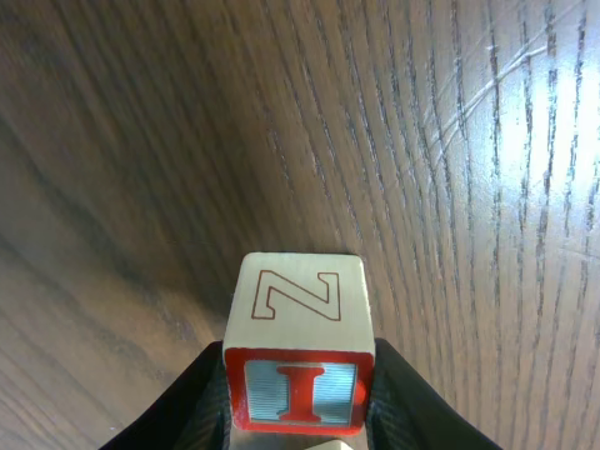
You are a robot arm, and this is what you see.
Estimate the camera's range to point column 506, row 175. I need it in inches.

3.5 inches

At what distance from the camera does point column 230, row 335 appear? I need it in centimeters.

7.9 centimeters

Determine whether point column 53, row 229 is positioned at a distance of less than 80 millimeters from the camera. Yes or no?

no

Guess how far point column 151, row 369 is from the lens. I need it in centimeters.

13.0 centimeters

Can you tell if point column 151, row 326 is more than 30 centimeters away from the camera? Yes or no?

no

